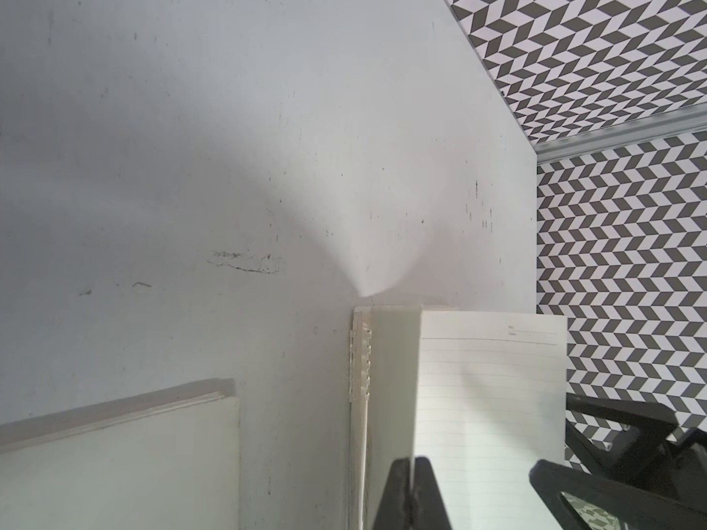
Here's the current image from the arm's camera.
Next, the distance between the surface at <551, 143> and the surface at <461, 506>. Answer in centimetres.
70.2 cm.
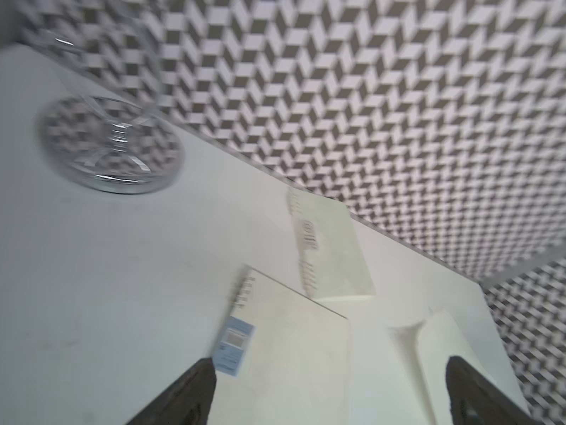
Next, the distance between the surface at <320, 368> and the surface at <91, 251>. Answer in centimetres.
31.9 cm.
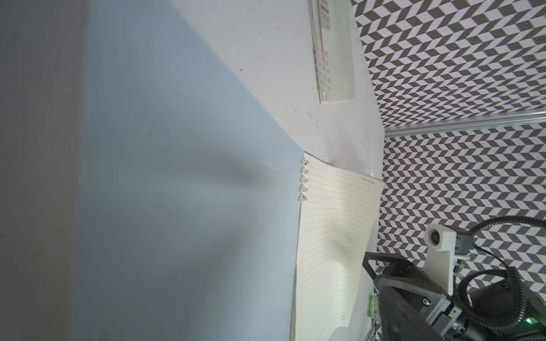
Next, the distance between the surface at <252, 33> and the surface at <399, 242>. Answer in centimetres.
87.5 cm.
